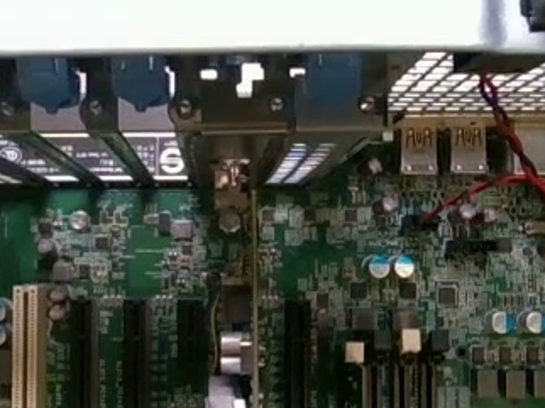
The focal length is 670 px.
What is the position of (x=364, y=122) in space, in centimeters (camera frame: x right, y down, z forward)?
(2.0, -1.8, 15.5)

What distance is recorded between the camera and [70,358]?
0.811ft

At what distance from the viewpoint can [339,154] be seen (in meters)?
0.19

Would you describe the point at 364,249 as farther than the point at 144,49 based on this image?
Yes

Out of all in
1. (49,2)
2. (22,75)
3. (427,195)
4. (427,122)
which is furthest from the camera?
(427,195)

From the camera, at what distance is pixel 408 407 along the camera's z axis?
0.842 feet

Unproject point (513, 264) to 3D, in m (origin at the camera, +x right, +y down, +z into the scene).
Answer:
(0.091, 0.024, 0.268)

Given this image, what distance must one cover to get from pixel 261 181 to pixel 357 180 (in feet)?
0.16

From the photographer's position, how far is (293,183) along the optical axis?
0.824 ft

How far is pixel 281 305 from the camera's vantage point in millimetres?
259

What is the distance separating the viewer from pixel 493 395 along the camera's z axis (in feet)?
0.84

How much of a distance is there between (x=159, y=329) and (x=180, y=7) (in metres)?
0.17

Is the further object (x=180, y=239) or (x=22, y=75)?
(x=180, y=239)

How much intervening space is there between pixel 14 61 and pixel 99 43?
0.05 m

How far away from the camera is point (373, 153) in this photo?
0.855 feet

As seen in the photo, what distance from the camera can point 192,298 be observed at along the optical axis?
256mm

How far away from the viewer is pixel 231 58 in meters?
0.14

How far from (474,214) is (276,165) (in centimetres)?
9.6

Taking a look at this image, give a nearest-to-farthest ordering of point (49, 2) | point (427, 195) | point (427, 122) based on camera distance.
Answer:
point (49, 2) < point (427, 122) < point (427, 195)

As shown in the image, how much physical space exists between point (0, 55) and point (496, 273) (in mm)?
213

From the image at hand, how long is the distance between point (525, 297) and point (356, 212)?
0.07 metres

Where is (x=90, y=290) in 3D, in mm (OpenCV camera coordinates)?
(-71, 34, 253)

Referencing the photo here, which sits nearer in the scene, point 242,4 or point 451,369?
point 242,4
